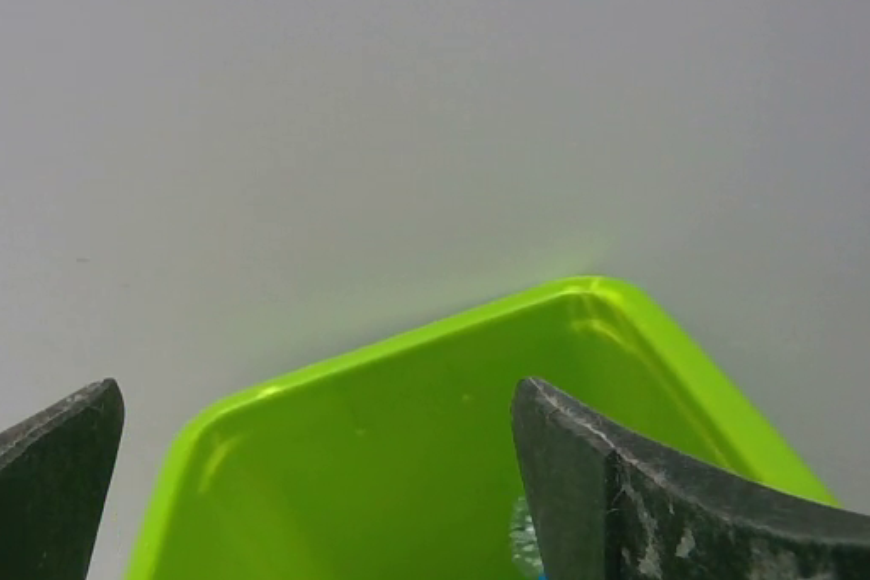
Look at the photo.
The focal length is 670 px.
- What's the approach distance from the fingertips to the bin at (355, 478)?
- 12.1 centimeters
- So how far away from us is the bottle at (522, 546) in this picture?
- 44.3 centimeters
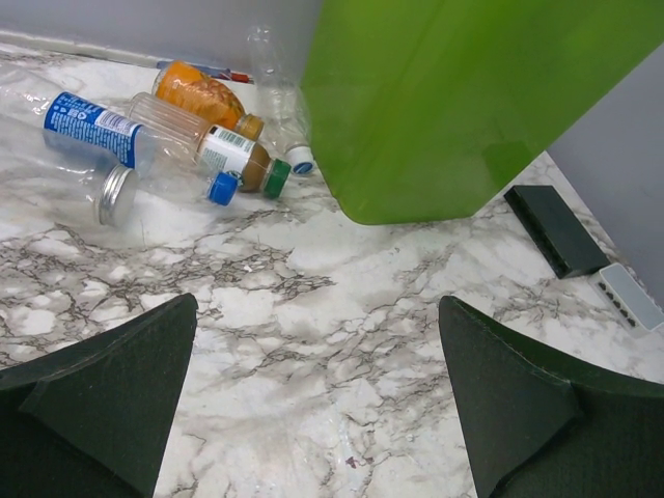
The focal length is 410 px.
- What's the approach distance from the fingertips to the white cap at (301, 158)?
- 31.3 centimeters
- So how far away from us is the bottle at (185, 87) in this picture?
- 42.9 centimeters
